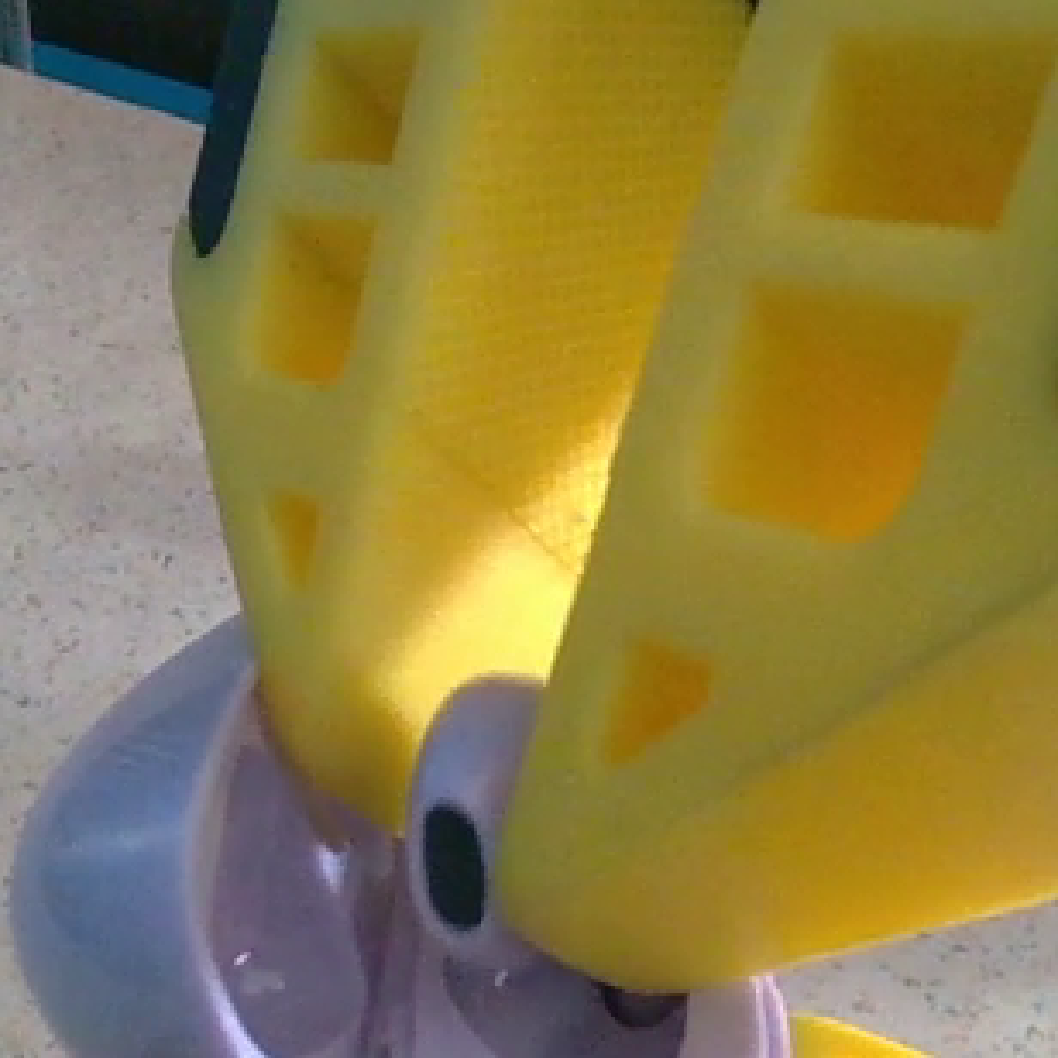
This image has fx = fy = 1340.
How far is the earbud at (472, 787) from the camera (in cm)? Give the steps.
Real size ≈ 1.4 cm
Edge pixels: (471, 685), (474, 963)
Size in the image = √((474 − 471)² + (963 − 685)²) = 278 px
Distance = focal length × real size / size in the image = 1340 × 1.4 / 278 = 6.7 cm
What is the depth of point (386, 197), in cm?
7.3
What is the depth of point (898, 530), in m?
0.050
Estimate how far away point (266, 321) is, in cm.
8.1
